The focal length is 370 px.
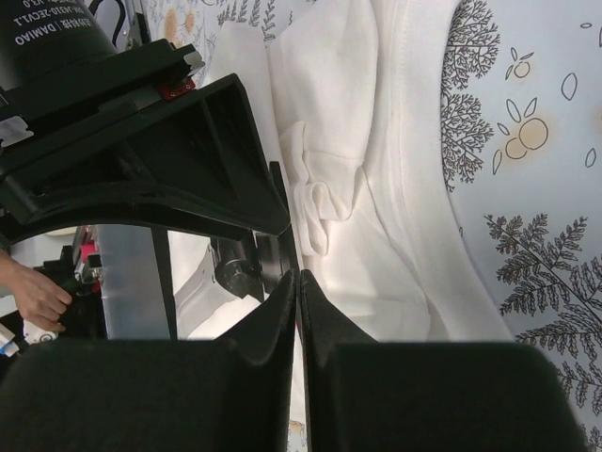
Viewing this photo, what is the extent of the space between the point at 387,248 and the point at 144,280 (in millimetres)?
452

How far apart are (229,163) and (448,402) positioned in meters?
0.159

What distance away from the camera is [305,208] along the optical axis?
8.69 inches

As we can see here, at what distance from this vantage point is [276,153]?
0.220 meters

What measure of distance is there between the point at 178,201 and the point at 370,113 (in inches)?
4.13

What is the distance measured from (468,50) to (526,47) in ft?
0.074

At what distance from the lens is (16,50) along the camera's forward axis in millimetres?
126

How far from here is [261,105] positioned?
0.740 ft

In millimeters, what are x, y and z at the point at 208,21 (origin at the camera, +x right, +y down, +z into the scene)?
(-84, -189, 332)

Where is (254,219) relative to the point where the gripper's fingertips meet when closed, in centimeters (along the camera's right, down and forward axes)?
(-2.2, -2.4, 3.4)

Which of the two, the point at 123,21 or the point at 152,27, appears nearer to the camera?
the point at 152,27

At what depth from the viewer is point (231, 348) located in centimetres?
3.7

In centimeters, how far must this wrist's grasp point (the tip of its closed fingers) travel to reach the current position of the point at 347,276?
7.1

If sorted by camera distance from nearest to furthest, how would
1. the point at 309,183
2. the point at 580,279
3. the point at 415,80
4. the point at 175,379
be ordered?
the point at 175,379, the point at 580,279, the point at 415,80, the point at 309,183

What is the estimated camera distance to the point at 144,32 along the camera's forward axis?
47.8cm

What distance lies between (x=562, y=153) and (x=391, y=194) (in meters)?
0.075

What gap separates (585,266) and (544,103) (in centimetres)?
5.9

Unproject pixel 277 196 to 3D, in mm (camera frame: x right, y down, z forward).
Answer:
(-12, -18, 195)

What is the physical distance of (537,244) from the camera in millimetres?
136

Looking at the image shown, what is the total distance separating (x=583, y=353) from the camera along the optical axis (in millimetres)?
127

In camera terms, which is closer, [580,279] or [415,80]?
[580,279]

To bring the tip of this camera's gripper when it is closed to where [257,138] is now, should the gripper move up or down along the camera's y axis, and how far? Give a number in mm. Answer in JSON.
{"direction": "up", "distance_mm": 63}

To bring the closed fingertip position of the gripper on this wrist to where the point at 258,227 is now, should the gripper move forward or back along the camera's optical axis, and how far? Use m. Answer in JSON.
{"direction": "forward", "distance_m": 0.037}

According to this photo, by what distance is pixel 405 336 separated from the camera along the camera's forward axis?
184 mm

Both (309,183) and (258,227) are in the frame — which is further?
(309,183)

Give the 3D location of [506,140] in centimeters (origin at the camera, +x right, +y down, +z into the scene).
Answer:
(7.9, -3.5, 14.2)

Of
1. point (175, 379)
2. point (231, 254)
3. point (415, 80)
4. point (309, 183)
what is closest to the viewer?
point (175, 379)
